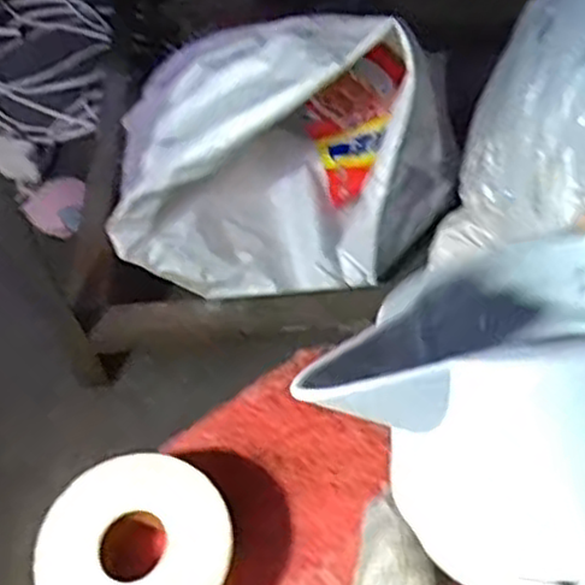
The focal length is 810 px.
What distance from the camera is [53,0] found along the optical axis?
1.40m

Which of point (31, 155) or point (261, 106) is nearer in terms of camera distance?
point (261, 106)

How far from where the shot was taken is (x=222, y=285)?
93.5cm

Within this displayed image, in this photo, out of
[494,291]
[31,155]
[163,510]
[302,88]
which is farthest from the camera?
[31,155]

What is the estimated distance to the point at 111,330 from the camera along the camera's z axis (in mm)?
905

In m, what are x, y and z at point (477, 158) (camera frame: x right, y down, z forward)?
(0.133, -0.097, 0.580)

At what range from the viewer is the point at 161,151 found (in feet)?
2.90

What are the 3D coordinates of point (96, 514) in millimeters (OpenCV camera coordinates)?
(-103, 117, 424)

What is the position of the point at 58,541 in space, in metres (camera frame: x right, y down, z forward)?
(-0.120, 0.127, 0.414)

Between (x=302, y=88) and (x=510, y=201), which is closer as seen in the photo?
(x=510, y=201)

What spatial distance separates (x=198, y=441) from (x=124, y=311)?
45.5cm

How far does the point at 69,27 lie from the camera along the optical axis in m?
1.35

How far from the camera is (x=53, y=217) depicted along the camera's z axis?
3.507 feet

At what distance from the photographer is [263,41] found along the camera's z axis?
34.13 inches

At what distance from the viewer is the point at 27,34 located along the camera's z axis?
1.35 meters

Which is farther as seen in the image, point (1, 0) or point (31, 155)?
point (1, 0)

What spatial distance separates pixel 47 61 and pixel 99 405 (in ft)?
2.11

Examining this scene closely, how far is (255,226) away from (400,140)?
0.25 meters

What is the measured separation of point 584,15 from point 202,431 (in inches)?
15.39

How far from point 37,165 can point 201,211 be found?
346 mm

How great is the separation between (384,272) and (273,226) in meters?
0.16

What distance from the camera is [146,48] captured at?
50.89 inches

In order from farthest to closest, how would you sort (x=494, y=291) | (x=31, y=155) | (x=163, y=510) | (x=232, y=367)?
(x=31, y=155), (x=232, y=367), (x=163, y=510), (x=494, y=291)
